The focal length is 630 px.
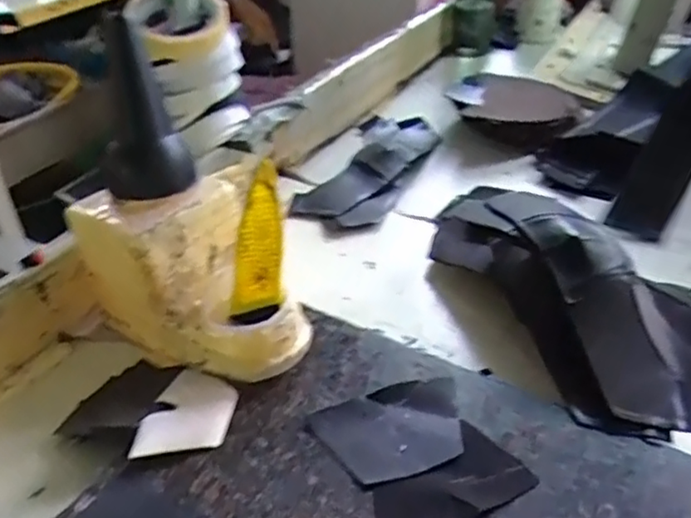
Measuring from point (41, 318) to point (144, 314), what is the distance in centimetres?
11.0

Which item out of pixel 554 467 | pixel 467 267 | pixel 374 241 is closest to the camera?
pixel 554 467

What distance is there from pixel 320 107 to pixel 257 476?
53.4cm

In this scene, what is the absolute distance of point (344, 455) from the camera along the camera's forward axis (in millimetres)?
440

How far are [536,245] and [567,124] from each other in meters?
0.351

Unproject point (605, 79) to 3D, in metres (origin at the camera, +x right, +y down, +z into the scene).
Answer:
(0.367, -0.254, 0.893)

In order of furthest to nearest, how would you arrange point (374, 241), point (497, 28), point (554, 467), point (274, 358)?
point (497, 28) → point (374, 241) → point (274, 358) → point (554, 467)

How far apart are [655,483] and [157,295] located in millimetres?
377

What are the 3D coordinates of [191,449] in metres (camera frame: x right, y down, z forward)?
(-0.108, 0.134, 0.443)

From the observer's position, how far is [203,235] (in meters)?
0.504

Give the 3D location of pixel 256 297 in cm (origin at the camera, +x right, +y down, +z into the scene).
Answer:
(-7.0, 3.0, 49.4)

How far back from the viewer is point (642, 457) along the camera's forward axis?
0.435 metres

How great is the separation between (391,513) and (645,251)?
406mm

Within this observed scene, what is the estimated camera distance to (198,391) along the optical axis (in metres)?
0.478

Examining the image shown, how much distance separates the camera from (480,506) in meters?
0.409

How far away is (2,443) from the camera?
0.476 metres

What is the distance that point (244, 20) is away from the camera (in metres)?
2.210

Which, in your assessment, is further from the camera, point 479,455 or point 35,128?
point 35,128

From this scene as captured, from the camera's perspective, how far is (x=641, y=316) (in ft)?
1.634

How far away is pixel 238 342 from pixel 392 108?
2.196 feet

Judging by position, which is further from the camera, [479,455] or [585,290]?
[585,290]

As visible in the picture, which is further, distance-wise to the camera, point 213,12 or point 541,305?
point 213,12

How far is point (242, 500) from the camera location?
415mm
